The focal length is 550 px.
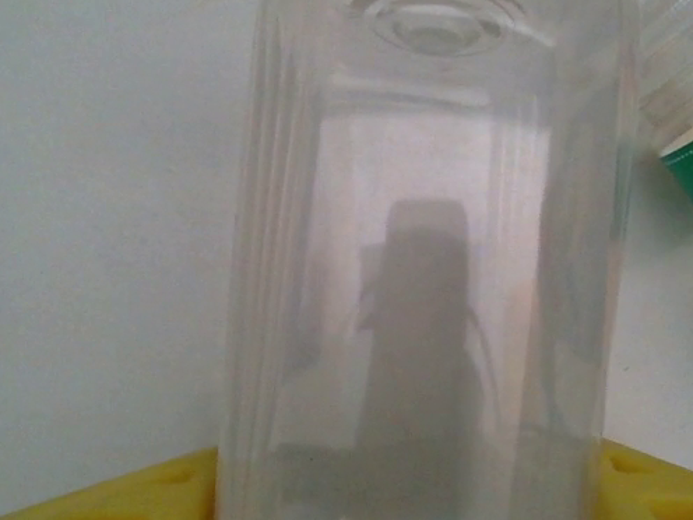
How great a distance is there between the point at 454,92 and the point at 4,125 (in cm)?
10.8

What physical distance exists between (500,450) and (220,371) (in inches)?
2.70

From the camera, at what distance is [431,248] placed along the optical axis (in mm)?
133

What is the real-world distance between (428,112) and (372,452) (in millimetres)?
84

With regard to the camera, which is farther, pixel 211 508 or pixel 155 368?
pixel 155 368

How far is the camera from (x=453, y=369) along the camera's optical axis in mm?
129

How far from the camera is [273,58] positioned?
0.452ft

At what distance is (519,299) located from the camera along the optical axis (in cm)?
13.3

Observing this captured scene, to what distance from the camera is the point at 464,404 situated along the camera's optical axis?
0.128 m

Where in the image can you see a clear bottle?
(428,241)

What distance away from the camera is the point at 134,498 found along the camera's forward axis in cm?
7.4

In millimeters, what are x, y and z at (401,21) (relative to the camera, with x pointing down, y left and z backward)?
(-61, -14, -141)

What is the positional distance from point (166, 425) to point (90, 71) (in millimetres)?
85

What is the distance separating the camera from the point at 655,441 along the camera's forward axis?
131mm

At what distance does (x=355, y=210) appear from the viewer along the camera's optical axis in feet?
0.439

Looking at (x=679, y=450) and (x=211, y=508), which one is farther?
(x=679, y=450)

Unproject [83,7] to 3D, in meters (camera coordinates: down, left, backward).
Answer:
(-0.061, 0.063, -0.136)
